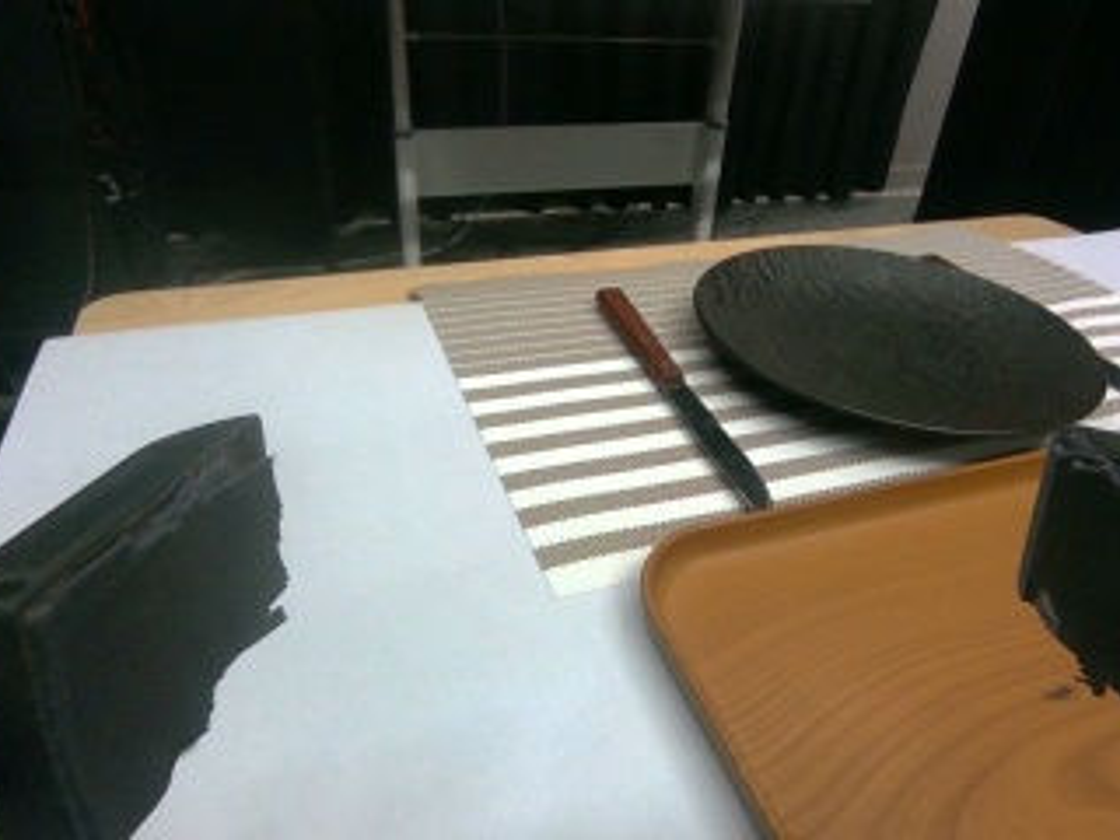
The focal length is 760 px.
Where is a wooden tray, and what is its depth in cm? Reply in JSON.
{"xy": [901, 708], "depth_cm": 22.8}
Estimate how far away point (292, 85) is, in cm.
152.3
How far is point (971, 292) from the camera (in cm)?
45.4
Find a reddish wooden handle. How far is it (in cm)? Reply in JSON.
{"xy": [621, 316], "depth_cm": 42.0}
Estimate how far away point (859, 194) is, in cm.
274.8
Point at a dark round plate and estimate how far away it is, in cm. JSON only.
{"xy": [890, 337], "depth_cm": 42.1}
